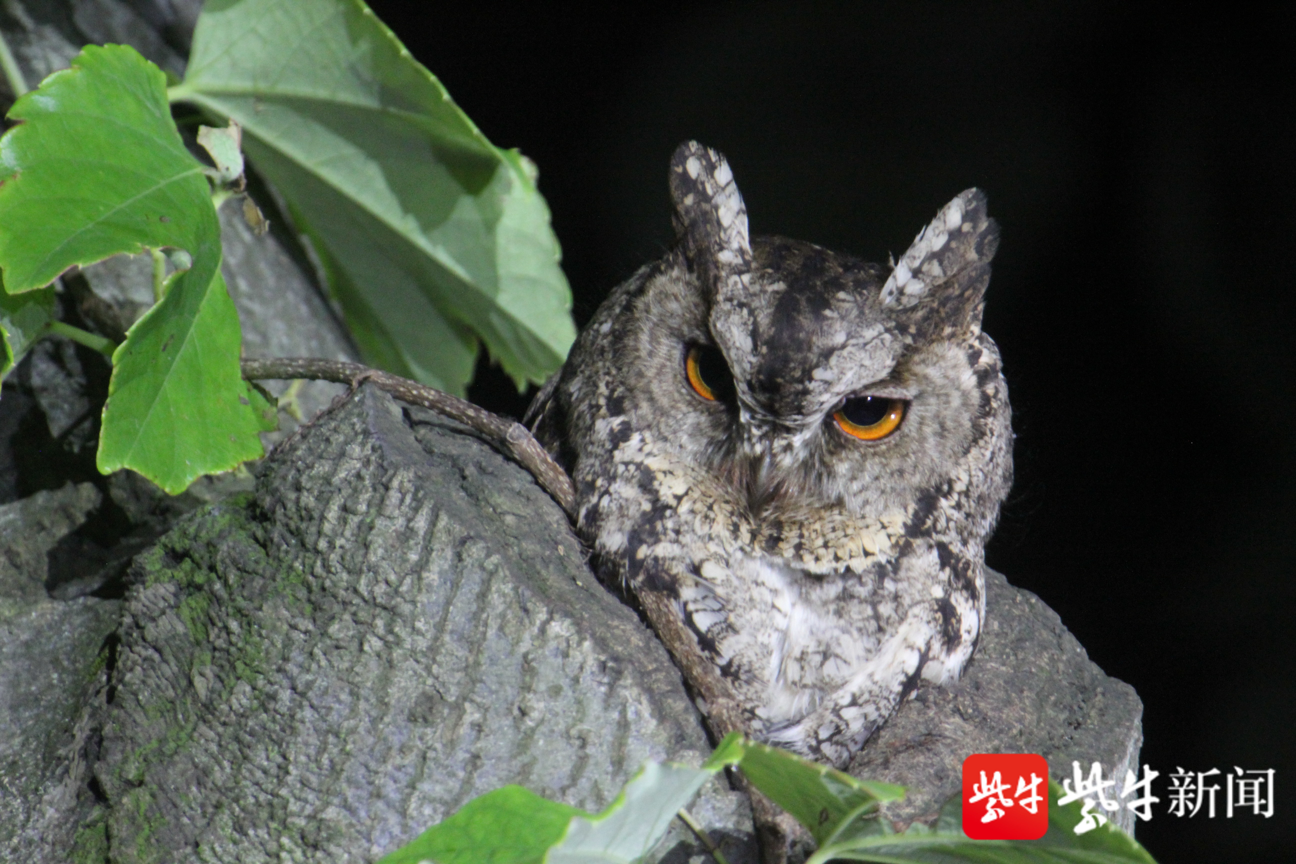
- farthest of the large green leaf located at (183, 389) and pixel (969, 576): Pixel (969, 576).
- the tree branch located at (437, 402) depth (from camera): 34.2 cm.
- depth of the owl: 35.1 cm.
